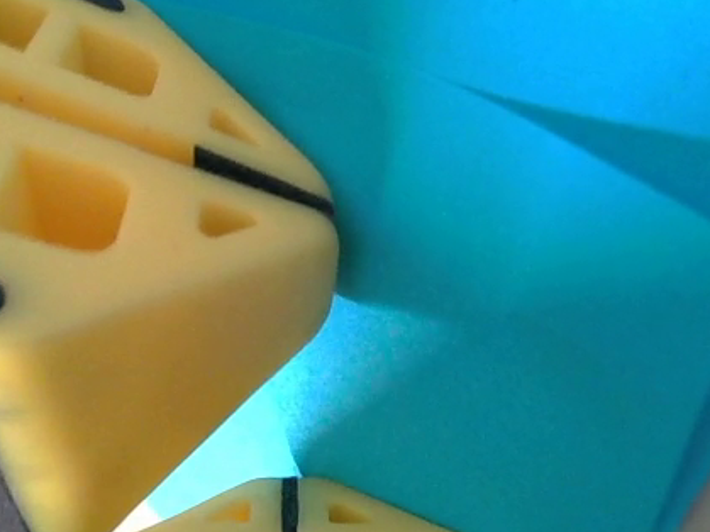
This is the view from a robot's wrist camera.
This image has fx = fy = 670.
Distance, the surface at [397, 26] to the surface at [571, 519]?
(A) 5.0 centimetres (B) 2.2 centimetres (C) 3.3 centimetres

(A) 5.0 centimetres

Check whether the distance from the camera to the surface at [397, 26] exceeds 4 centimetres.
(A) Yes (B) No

(A) Yes

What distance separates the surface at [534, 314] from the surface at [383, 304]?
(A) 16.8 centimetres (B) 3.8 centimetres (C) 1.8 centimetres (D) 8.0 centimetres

(C) 1.8 centimetres

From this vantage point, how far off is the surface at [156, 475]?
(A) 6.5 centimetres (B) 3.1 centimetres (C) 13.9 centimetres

(A) 6.5 centimetres

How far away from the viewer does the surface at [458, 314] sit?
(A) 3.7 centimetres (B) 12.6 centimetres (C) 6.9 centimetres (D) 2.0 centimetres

(C) 6.9 centimetres

